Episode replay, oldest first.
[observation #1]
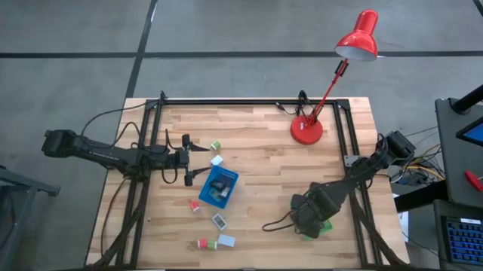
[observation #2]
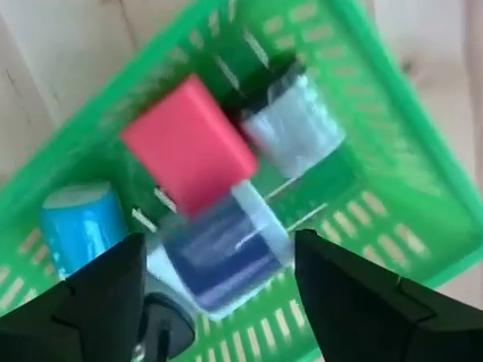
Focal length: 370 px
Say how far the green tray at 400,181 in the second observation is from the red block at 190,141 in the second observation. Approximately 7.6 centimeters.
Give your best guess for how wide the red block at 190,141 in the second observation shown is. Close to 3.0 centimeters.
